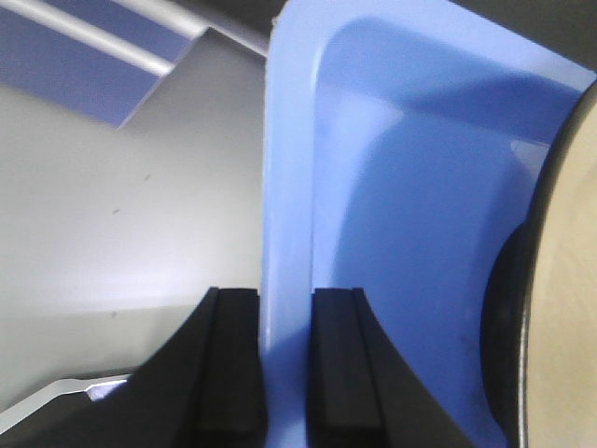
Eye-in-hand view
Query: Does the rim wall @ (285, 233) fall at a range of less than 6 cm from the camera? (yes/no)
Result: no
Query: Does point (391, 399) fall at a range of less than 4 cm from the camera? (yes/no)
Result: no
Query: Does point (236, 128) fall at a range of less than 200 cm from the camera? (yes/no)
Result: yes
Query: Does point (275, 135) fall at a range of less than 6.5 cm from the camera? (yes/no)
Result: no
Query: Does point (381, 154) fall at a range of less than 40 cm from the camera? (yes/no)
Result: yes
Query: Does point (67, 238) fall at a range of less than 52 cm from the camera? (yes/no)
Result: no
Query: In this picture, how far from the camera is point (471, 79) in cm?
Result: Point (471, 79) sits about 17.3 cm away.
